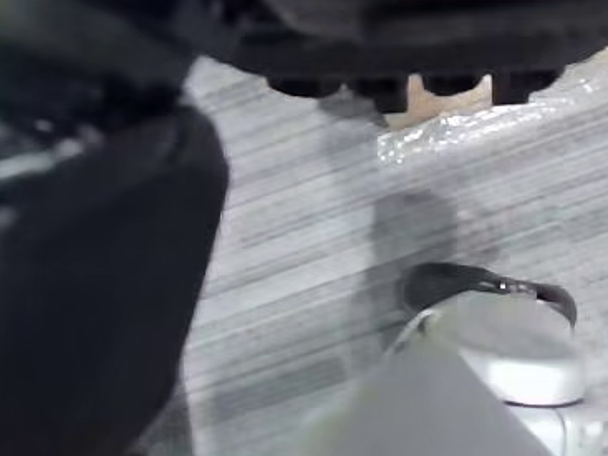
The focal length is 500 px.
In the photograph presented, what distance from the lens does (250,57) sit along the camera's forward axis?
0.065 m

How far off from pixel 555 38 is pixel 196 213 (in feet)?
0.169

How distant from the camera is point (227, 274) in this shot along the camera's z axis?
65.6cm

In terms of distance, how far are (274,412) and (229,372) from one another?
7.3 cm

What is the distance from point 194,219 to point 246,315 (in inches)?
23.40

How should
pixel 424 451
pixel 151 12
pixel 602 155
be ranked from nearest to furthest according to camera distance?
pixel 151 12, pixel 424 451, pixel 602 155

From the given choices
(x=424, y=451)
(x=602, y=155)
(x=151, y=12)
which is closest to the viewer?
(x=151, y=12)

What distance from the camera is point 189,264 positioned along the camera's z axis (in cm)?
6.7

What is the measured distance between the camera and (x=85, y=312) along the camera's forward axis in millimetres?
56

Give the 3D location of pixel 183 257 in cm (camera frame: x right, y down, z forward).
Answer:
(-1.5, 0.4, 6.5)

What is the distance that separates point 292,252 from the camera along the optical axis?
63.3 centimetres

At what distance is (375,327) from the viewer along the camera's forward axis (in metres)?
0.599

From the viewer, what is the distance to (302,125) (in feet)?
2.096

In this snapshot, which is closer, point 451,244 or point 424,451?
point 424,451

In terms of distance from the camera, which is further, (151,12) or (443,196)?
(443,196)

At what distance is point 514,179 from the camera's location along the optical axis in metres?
0.558

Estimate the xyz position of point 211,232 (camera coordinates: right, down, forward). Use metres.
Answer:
(-0.012, 0.001, 0.070)

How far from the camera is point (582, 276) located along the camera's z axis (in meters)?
0.534

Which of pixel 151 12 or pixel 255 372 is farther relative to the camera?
pixel 255 372

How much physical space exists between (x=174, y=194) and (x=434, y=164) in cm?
55.8

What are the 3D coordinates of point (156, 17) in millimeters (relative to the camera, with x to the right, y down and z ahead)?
(-16, -23, 56)

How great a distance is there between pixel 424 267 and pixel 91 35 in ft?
1.593
